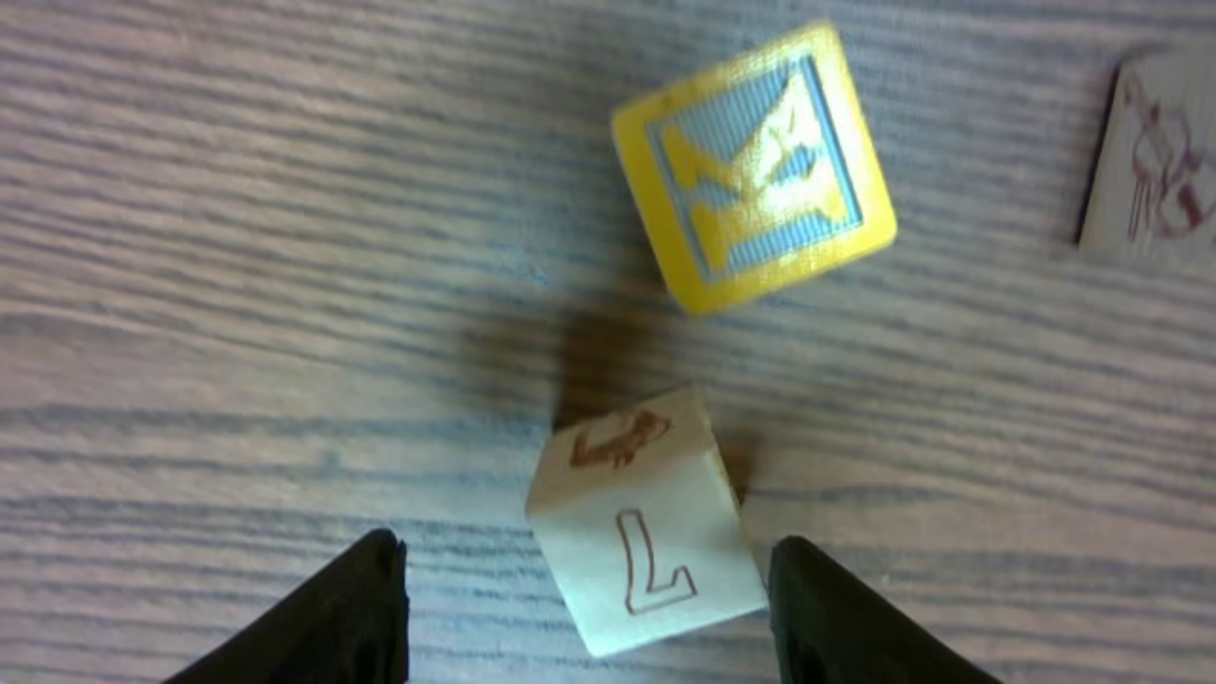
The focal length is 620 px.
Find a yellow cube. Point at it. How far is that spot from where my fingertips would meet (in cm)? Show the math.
Where the fingertips would meet: at (601, 566), depth ≈ 9.5 cm
Yellow cube: at (745, 149), depth ≈ 7.8 cm
Forward = object depth − fingertip depth = 7.8 − 9.5 = -1.7 cm
Right of the fingertips ≈ 1.8 cm
Down from the fingertips ≈ -5.9 cm
Total distance = √(forward² + right² + down²) = √((-1.7)² + 1.8² + (-5.9)²) = 6.4 cm
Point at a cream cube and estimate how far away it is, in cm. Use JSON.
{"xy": [631, 502], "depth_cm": 9.2}
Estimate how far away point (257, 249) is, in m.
0.116
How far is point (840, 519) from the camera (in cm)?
12.3
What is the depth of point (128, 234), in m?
0.116
